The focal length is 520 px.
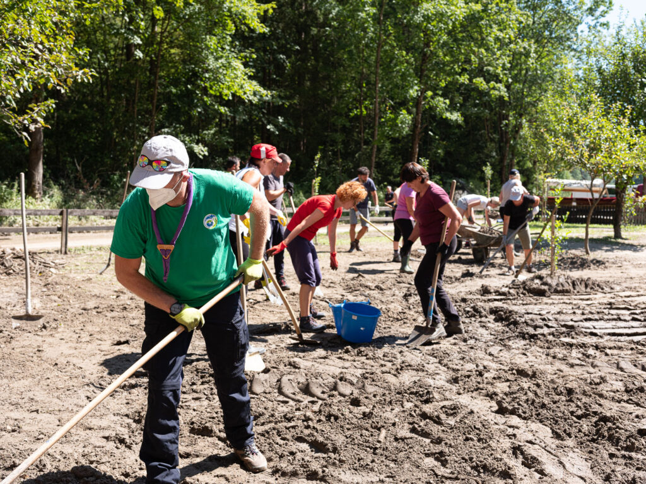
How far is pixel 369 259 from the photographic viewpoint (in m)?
11.3

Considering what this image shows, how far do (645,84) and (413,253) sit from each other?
33.0ft

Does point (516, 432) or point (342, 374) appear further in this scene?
point (342, 374)

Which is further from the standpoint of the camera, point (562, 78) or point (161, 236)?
point (562, 78)

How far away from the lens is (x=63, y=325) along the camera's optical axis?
234 inches

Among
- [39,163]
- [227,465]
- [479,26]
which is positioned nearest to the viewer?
[227,465]

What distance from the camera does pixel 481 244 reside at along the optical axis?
1049 cm

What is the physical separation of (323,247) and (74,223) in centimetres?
741

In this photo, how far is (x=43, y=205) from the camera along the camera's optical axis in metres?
15.8

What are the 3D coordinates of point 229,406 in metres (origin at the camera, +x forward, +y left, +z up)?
(3.01, 0.54, -0.95)

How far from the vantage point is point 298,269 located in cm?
552

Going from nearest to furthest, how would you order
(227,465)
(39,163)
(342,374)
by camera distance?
(227,465) → (342,374) → (39,163)

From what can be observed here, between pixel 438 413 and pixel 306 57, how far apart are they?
88.0 feet

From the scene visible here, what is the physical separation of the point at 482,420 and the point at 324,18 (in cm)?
2741

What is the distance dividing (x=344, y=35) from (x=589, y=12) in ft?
57.0

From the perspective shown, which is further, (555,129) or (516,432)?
(555,129)

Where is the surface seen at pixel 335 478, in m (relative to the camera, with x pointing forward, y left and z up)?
(3.04, -0.07, -1.39)

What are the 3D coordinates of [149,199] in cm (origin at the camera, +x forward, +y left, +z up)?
(258, 86, 21)

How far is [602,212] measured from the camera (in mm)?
24641

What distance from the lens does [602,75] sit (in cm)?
1680

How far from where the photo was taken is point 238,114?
24953mm

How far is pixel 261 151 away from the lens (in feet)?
18.9

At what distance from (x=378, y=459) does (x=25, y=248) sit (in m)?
4.87
